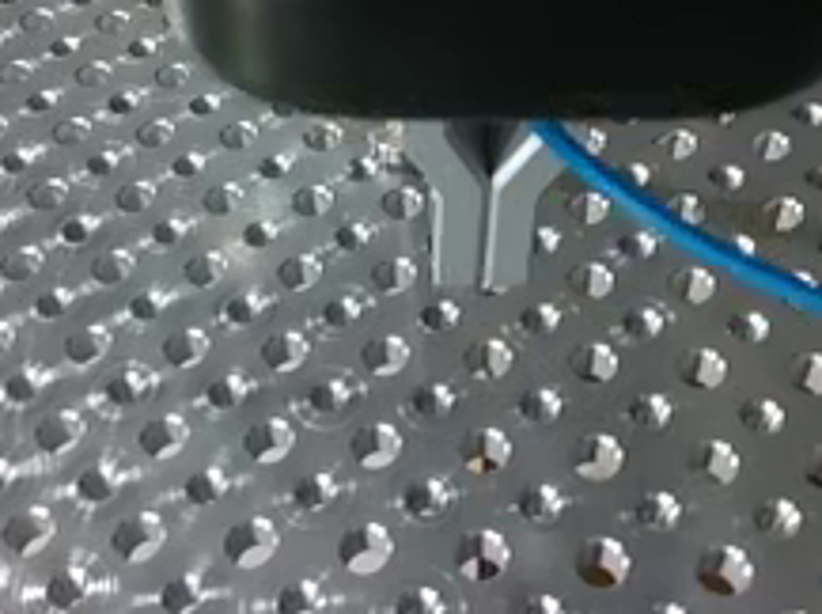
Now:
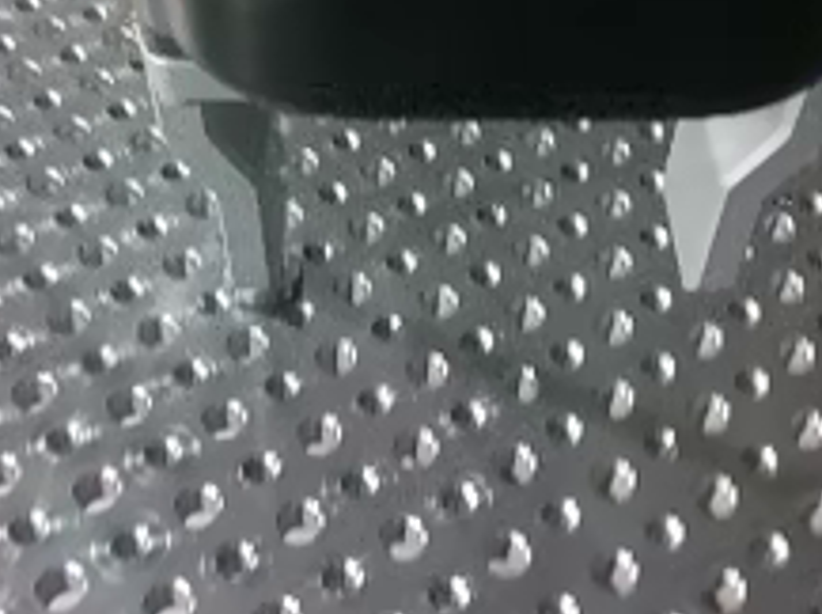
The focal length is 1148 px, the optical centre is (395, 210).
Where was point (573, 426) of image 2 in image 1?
[743, 244]
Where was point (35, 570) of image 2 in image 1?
[238, 432]
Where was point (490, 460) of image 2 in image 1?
[664, 285]
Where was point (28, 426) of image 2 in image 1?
[203, 302]
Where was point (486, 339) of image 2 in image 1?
[639, 172]
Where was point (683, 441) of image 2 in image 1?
out of view
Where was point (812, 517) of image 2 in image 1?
out of view
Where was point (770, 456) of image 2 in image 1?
out of view
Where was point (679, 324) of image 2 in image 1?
out of view
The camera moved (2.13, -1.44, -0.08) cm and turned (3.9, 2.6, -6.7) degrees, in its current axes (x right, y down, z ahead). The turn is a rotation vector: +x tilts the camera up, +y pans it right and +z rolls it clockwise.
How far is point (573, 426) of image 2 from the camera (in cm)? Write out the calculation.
Same point in image 1: (743, 244)
Lens distortion: small
Without the rotation = (743, 244) rotated by (-3.9, -2.6, 6.7) degrees = (678, 359)
Shift in x = 678 - 573 = 105 px
Pixels from centre = 678 - 395 = 283 px
Depth = (focal length * move right - pixels from centre * move ahead) / shift = (1148 * 2.13 - 283 * (-0.08)) / 105 = (2445.24 - (-22.64)) / 105 = 2467.88 / 105 = 23.5 cm
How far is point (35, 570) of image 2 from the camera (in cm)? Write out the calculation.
Same point in image 1: (238, 432)
Lens distortion: small
Without the rotation = (238, 432) rotated by (-3.9, -2.6, 6.7) degrees = (152, 493)
Shift in x = 152 - 35 = 117 px
Pixels from centre = 152 - 395 = -243 px
Depth = (focal length * move right - pixels from centre * move ahead) / shift = (1148 * 2.13 - (-243) * (-0.08)) / 117 = (2445.24 - 19.44) / 117 = 2425.8 / 117 = 20.7 cm
